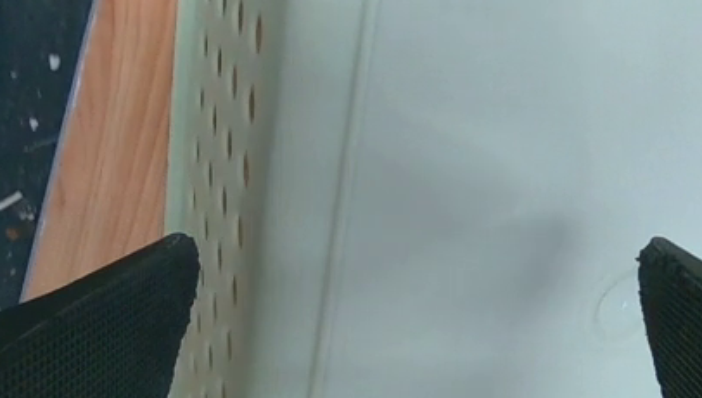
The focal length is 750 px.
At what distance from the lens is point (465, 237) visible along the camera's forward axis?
6.35 inches

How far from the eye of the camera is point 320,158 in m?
0.142

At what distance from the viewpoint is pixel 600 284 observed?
0.593ft

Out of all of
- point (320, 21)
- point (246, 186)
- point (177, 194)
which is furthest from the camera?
point (177, 194)

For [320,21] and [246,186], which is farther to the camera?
[246,186]

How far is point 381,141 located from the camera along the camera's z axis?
5.69 inches

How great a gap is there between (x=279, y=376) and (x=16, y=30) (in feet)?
0.366

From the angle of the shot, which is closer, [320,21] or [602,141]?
[320,21]

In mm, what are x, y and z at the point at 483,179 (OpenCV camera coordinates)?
(28, -4, 156)

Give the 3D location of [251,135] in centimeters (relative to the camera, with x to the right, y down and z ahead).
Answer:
(-1.9, -1.3, 14.9)

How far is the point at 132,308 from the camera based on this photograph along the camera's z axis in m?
0.127

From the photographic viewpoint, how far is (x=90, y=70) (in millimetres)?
205

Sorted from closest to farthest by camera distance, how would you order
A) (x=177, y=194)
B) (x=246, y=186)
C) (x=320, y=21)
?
(x=320, y=21)
(x=246, y=186)
(x=177, y=194)

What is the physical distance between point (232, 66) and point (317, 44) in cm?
3.5

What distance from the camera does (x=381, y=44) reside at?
136 mm

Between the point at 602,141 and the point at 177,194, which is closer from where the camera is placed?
the point at 602,141

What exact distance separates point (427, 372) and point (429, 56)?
0.250ft

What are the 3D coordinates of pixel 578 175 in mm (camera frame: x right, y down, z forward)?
(52, -5, 163)

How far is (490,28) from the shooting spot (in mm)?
141

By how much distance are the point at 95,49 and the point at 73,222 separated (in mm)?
51

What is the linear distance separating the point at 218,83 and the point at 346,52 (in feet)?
0.162

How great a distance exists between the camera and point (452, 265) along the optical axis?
16.3 cm

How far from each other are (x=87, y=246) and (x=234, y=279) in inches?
3.17
